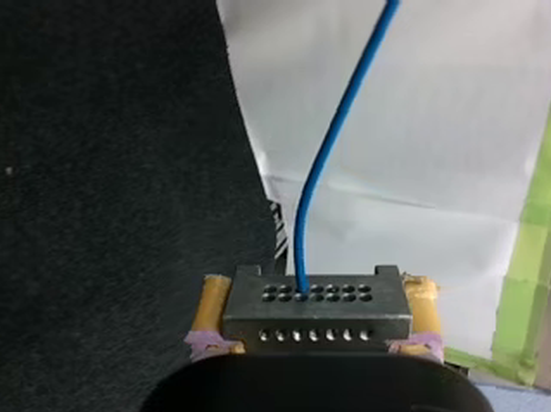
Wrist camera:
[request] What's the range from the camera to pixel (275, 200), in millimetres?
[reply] 616 millimetres
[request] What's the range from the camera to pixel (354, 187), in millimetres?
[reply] 541 millimetres
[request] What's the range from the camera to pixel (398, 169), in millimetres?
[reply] 502 millimetres
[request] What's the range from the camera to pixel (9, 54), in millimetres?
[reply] 373 millimetres
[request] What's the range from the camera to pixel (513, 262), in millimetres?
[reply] 490 millimetres
